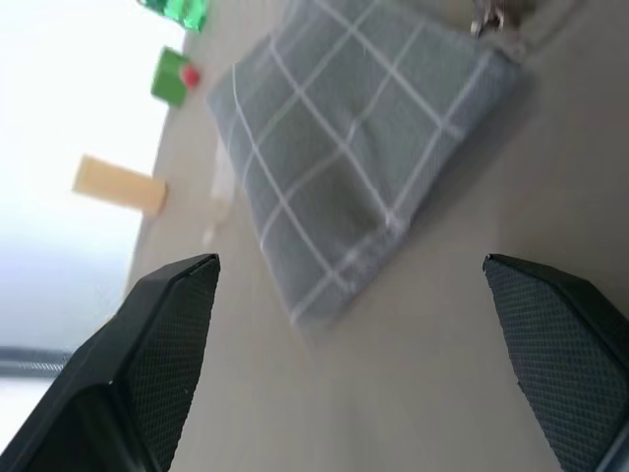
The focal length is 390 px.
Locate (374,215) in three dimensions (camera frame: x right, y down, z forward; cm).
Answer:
(2.1, -0.8, 13.8)

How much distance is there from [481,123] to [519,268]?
0.051 m

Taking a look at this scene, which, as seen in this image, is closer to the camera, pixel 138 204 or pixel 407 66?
pixel 407 66

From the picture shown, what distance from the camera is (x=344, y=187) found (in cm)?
14.9

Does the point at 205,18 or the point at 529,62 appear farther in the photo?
the point at 205,18

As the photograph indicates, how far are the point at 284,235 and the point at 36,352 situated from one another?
821 millimetres

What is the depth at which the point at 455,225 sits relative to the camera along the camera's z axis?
0.388 feet

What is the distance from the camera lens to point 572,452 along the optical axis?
0.225 feet

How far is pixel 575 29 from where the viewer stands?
103 mm

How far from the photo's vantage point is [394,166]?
132mm

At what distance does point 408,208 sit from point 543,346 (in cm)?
6.2

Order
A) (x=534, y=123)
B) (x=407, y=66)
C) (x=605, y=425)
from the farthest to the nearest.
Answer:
1. (x=407, y=66)
2. (x=534, y=123)
3. (x=605, y=425)

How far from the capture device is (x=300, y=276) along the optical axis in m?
0.160

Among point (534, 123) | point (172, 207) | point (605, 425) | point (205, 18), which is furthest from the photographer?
point (205, 18)

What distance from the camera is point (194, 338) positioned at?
0.080 metres

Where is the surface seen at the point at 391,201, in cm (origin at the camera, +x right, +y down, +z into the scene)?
(2.6, -1.3, 13.3)

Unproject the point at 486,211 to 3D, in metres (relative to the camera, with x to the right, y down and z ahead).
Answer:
(0.049, -0.007, 0.111)

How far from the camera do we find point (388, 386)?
0.127 meters

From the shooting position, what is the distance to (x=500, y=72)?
0.357 feet

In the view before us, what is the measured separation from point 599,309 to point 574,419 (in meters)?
0.020

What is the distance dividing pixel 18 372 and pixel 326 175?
0.858 metres

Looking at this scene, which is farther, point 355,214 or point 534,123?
point 355,214

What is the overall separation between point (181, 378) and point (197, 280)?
0.020m
